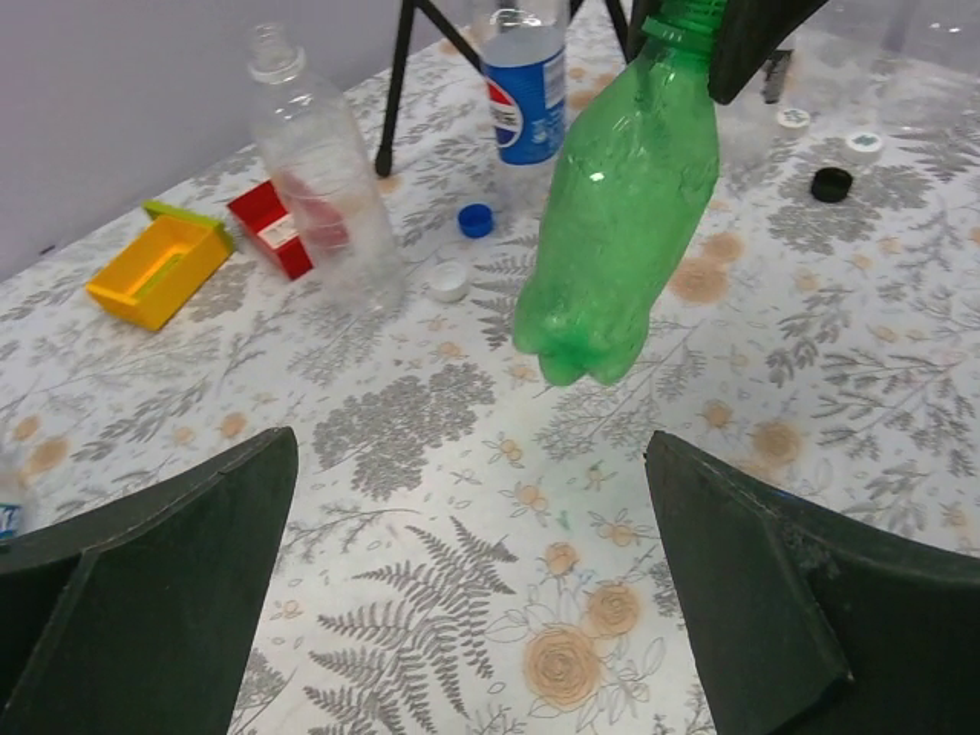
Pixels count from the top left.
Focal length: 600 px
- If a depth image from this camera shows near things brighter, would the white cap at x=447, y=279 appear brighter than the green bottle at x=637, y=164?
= no
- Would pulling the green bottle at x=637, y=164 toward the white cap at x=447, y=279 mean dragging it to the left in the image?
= yes
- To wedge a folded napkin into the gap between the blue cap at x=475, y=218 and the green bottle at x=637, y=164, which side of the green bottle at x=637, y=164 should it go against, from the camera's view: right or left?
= left
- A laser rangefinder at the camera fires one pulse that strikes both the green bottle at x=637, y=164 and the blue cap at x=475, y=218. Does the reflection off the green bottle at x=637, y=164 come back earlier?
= yes
